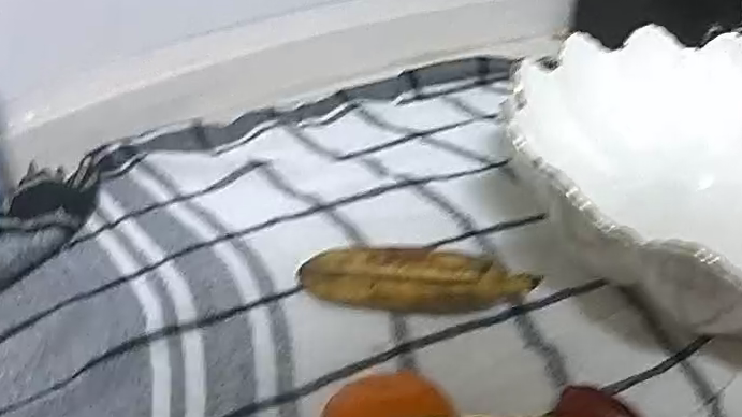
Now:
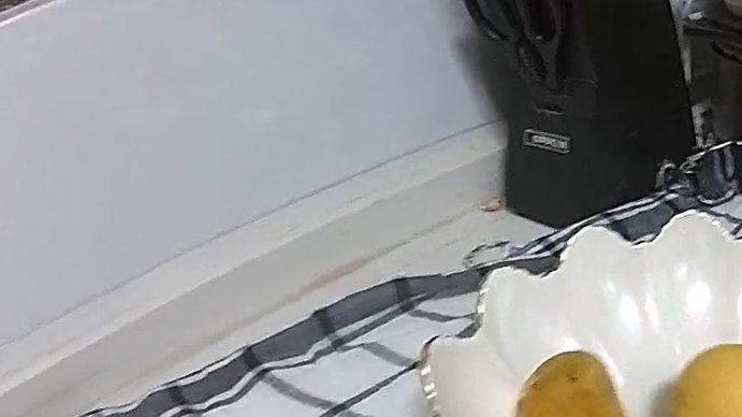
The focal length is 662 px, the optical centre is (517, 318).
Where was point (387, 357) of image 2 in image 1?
[464, 108]
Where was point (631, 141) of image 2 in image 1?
[689, 3]
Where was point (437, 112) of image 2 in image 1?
out of view
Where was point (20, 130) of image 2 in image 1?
out of view
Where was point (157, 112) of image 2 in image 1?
out of view
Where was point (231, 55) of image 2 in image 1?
out of view
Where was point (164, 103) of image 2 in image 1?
out of view
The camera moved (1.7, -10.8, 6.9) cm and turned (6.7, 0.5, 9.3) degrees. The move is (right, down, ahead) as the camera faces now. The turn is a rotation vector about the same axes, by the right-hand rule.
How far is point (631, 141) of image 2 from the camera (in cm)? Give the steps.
In image 1: (689, 3)
Lens distortion: too large to triangulate
Depth by eye ≈ 48.9 cm
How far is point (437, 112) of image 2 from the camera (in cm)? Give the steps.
In image 1: out of view, so can't triangulate
Depth by eye ≈ 50.3 cm
